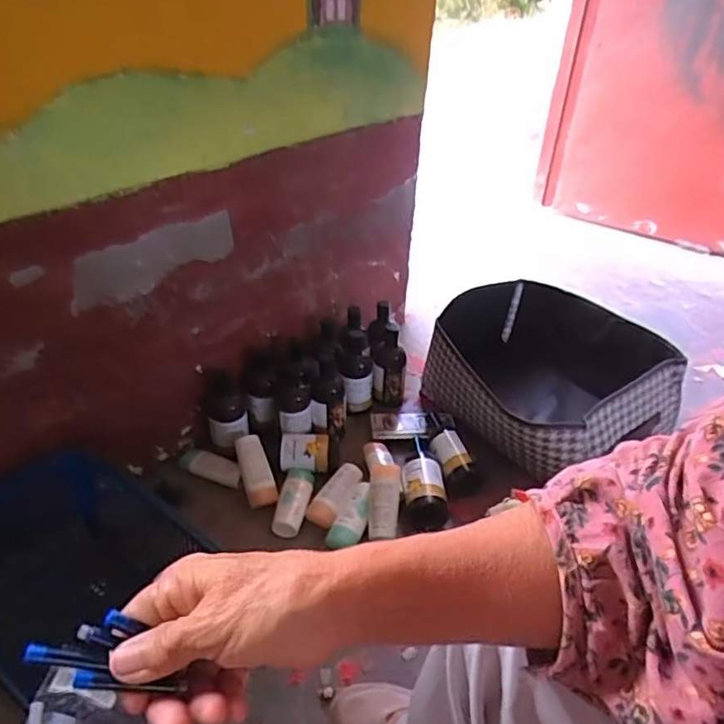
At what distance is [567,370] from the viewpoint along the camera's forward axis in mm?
1232

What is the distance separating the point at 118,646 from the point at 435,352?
0.917 meters

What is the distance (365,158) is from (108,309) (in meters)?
0.579

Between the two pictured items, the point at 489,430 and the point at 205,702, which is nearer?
the point at 205,702

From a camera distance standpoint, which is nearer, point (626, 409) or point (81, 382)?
point (81, 382)

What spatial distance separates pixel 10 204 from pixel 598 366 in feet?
3.497

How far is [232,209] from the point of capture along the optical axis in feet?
2.948

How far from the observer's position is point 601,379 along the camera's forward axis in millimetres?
1208

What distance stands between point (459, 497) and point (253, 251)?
0.544 meters

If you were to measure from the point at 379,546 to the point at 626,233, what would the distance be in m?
2.113

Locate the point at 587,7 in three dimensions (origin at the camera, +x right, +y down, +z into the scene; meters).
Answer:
(0.888, -1.396, 2.280)

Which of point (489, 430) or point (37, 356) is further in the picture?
point (489, 430)

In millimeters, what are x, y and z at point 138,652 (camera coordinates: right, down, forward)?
(-104, 136, 277)

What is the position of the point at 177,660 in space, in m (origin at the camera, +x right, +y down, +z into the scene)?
(-0.085, 0.138, 0.274)

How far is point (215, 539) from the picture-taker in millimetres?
926

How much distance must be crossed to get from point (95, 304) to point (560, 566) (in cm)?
68.5

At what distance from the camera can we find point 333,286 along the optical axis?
117.1 cm

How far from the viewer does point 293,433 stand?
103.4 centimetres

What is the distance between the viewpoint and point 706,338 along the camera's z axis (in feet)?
4.960

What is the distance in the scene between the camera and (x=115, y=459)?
3.085ft

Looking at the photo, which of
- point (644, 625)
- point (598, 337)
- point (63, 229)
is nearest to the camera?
point (644, 625)

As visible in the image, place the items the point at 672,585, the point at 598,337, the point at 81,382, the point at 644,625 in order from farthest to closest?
the point at 598,337 > the point at 81,382 > the point at 644,625 > the point at 672,585

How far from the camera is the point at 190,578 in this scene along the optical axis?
0.940ft
